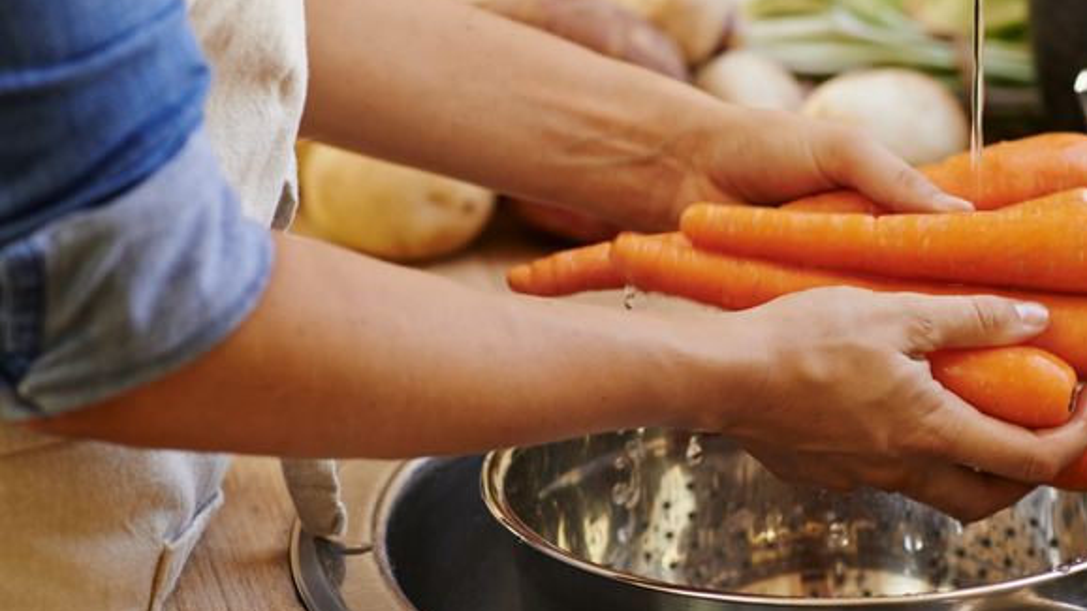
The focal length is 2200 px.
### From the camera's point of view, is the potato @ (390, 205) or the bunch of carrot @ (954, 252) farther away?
the potato

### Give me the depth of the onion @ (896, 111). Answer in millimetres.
1078 millimeters

